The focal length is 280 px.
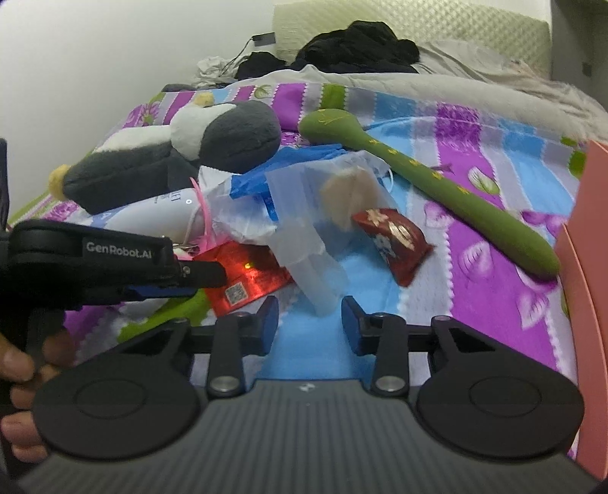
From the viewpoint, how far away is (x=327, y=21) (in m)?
1.39

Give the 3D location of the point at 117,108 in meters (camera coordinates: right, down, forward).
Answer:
(-0.929, -0.611, 1.038)

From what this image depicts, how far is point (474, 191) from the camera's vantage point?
280 mm

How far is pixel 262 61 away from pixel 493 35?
144.9 cm

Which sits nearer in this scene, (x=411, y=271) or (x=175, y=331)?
(x=175, y=331)

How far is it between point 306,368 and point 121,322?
145 millimetres

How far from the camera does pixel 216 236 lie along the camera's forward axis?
0.24m

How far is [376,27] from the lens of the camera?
29.82 inches

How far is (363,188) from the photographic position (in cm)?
21.7

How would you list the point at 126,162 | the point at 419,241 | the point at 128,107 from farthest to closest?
the point at 128,107 > the point at 126,162 > the point at 419,241

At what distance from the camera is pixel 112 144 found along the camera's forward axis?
27.2 cm

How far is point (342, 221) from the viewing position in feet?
0.71

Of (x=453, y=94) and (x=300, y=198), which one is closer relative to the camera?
(x=300, y=198)

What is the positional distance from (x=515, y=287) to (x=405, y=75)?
1.595ft

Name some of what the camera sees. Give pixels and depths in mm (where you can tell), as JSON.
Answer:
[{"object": "pink box", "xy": [589, 266]}, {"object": "clear plastic bag", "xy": [315, 266]}, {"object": "red foil packet", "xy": [247, 277], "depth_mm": 210}, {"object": "long green plush stick", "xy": [429, 182], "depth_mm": 276}, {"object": "red patterned pouch", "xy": [395, 236], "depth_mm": 198}]

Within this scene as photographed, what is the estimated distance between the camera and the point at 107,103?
0.97m

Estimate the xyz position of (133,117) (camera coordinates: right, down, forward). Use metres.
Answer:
(-0.539, -0.361, 0.691)

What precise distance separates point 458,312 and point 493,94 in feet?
1.53
